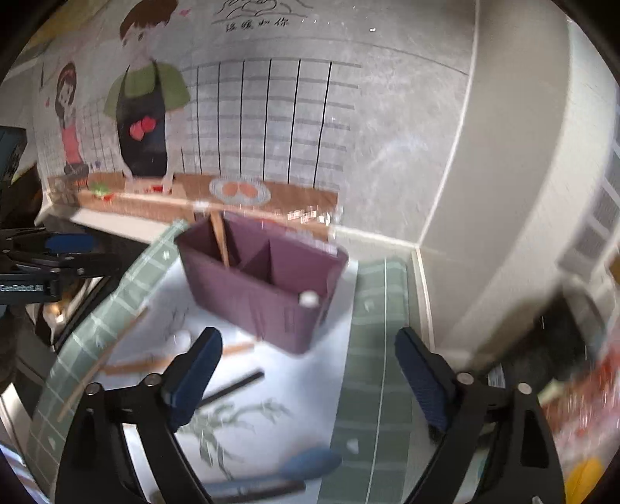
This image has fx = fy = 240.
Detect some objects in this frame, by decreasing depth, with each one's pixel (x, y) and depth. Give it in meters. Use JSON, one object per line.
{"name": "purple plastic storage box", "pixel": [264, 280], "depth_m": 0.296}
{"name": "wooden chopstick", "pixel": [216, 217], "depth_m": 0.290}
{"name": "wooden chopstick", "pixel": [152, 364], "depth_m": 0.232}
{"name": "blue spoon", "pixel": [316, 463], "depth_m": 0.178}

